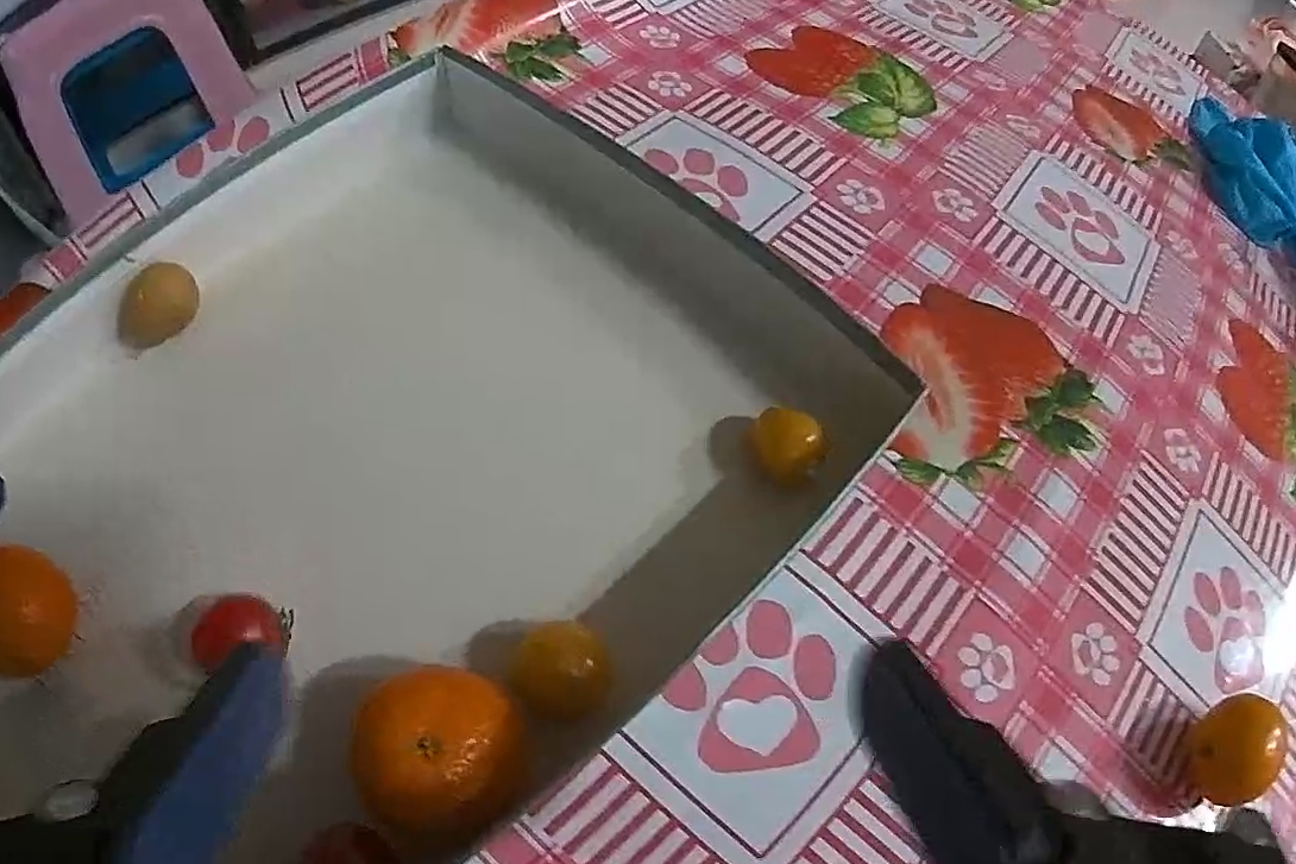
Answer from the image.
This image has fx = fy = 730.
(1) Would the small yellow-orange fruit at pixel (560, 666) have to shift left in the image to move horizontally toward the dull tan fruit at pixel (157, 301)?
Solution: Yes
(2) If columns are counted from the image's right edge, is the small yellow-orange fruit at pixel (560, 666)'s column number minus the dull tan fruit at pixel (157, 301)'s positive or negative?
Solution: Negative
